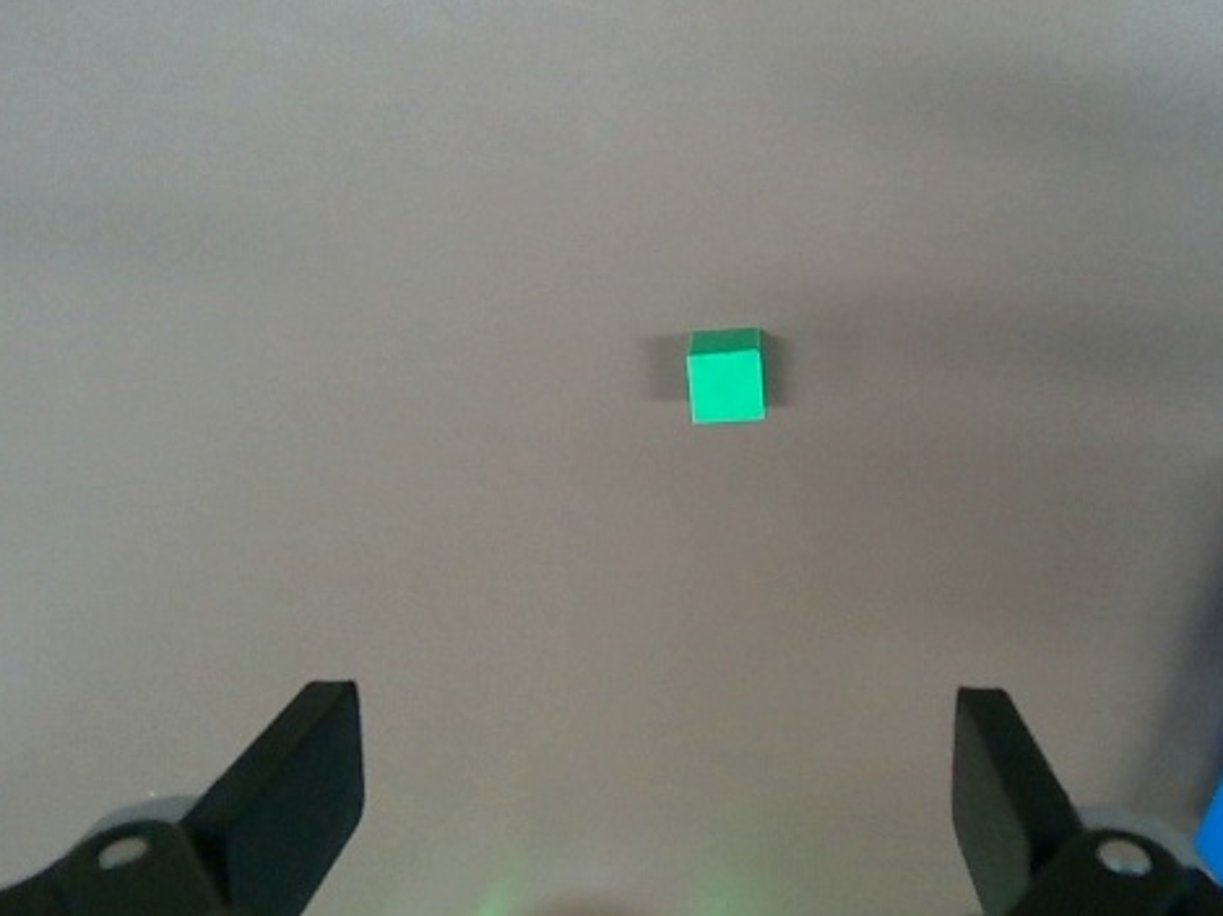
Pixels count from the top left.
Q: How wide is the green cube @ x=724, y=360, so I know how far to open the claw?
A: approximately 36 mm
